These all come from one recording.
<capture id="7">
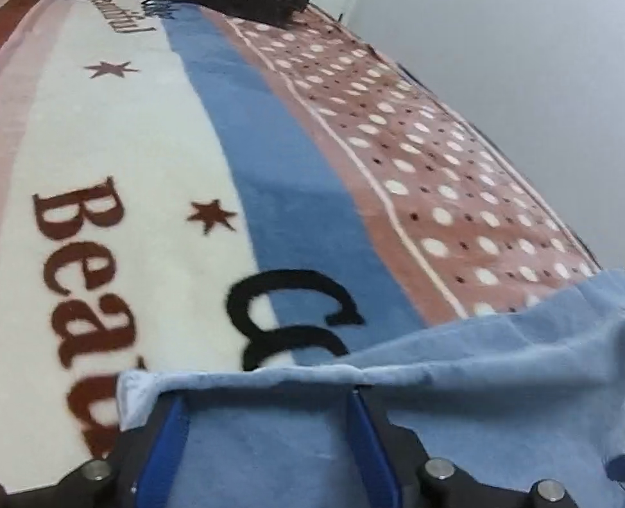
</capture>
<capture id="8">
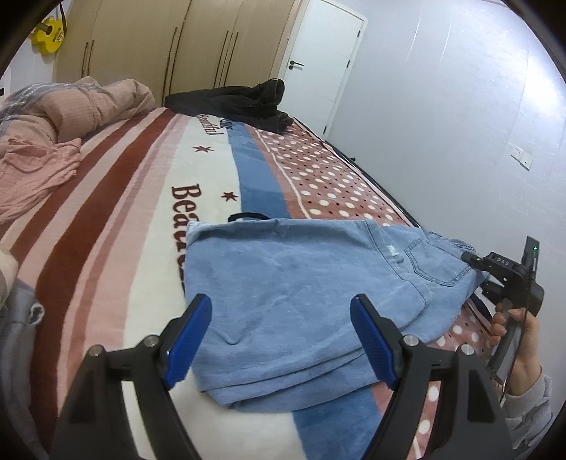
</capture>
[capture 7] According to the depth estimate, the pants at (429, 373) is 13.9cm from the camera.
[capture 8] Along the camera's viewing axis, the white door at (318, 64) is 190.5cm out.
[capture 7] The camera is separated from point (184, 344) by 15.3cm.
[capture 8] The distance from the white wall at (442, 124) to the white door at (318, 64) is 159.9cm.
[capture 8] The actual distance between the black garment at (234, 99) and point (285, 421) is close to 93.5cm.
